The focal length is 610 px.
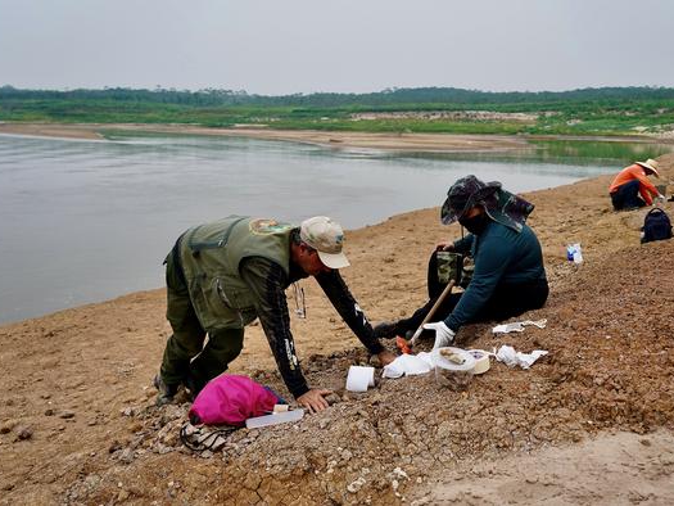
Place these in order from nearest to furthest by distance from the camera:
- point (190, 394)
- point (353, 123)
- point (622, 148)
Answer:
point (190, 394) → point (622, 148) → point (353, 123)

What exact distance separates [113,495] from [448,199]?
2.59m

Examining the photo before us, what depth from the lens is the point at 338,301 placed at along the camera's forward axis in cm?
389

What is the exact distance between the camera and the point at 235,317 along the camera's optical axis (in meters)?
3.75

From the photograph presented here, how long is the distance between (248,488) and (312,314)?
4492 mm

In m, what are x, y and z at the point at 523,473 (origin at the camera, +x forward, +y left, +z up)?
(2.65, -0.82, -0.96)

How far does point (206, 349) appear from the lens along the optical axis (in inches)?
165

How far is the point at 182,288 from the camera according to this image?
4.01 meters

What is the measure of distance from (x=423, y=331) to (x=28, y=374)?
13.7 ft

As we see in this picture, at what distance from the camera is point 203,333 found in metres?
4.25

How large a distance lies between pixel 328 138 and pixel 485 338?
45.4 meters

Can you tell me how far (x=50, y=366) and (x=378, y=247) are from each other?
20.5 feet

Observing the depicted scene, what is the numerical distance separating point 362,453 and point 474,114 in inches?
2884

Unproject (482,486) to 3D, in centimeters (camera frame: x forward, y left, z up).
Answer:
(265, -63, -102)

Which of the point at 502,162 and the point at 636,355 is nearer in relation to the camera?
the point at 636,355

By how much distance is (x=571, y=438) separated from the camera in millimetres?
2784

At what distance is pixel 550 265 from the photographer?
25.5 ft

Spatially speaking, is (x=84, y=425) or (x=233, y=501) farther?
(x=84, y=425)

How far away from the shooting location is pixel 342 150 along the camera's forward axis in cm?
3735

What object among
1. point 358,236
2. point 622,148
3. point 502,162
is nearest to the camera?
point 358,236

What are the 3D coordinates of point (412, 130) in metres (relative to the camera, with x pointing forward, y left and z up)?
(53.34, -6.64, 10.72)

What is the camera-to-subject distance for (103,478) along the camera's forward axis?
3.38 metres

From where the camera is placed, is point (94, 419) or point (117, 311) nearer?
point (94, 419)
